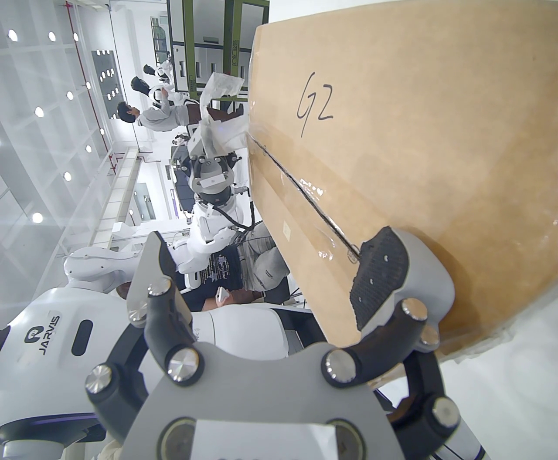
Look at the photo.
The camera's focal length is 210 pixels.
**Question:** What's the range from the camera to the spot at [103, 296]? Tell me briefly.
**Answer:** Close to 0.460 metres.

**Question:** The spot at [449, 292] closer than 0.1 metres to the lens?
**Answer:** Yep.

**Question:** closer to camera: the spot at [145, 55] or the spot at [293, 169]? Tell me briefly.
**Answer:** The spot at [293, 169] sits closer.

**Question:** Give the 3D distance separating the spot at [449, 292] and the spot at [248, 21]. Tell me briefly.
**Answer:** About 2.164 metres.

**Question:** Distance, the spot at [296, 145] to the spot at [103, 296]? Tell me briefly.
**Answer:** The distance is about 0.546 metres.

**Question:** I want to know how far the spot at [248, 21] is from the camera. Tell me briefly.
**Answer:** That's 1.513 metres.

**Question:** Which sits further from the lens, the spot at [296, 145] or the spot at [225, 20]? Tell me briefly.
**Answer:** The spot at [225, 20], by depth.

